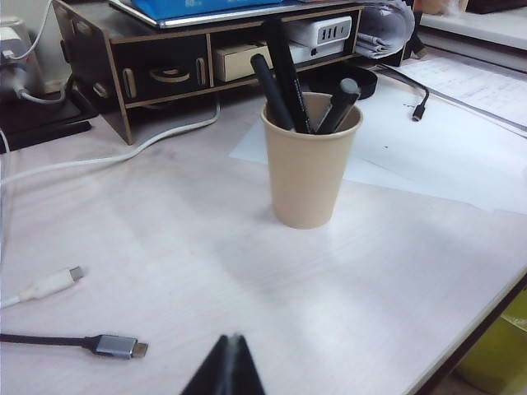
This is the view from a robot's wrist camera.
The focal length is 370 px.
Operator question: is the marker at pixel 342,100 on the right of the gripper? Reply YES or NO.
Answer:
YES
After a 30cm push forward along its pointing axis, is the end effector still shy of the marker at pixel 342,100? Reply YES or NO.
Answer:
NO
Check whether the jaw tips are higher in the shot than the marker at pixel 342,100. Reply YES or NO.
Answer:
NO
